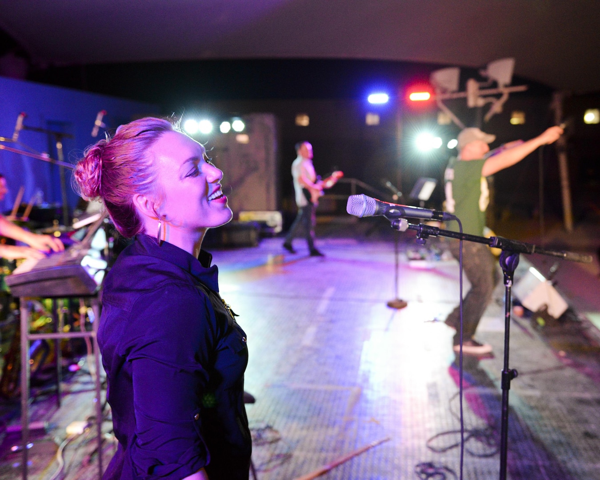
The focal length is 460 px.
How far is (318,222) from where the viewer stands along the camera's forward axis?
40.7ft

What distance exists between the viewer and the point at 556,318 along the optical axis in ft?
14.1

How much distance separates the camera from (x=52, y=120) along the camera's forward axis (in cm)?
849

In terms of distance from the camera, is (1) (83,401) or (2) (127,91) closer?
(1) (83,401)

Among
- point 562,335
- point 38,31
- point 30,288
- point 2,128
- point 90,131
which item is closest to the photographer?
point 30,288

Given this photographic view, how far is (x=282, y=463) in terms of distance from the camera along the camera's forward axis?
2354 millimetres

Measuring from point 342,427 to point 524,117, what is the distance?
13.4m

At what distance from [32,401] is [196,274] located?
110 inches

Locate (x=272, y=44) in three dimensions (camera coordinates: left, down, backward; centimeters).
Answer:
(53, -382, -898)

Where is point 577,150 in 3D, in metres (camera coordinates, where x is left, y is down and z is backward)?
(-8.35, -2.69, -13.88)

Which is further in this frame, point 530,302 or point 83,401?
point 530,302

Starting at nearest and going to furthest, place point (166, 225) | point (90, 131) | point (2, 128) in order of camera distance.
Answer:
point (166, 225) → point (2, 128) → point (90, 131)

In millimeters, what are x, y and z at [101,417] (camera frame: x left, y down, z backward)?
(936, 836, -2168)

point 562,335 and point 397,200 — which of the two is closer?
point 562,335

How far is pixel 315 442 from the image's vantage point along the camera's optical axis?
2537 millimetres

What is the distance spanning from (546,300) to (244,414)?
13.5ft

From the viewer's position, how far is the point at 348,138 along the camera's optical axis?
45.4 ft

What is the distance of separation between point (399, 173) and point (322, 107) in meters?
9.05

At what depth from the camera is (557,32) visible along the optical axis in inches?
285

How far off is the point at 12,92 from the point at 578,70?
35.2 ft

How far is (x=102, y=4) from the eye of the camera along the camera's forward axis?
6.43m

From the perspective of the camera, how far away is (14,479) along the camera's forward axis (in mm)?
2295

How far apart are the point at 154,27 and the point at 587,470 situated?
8.01 m
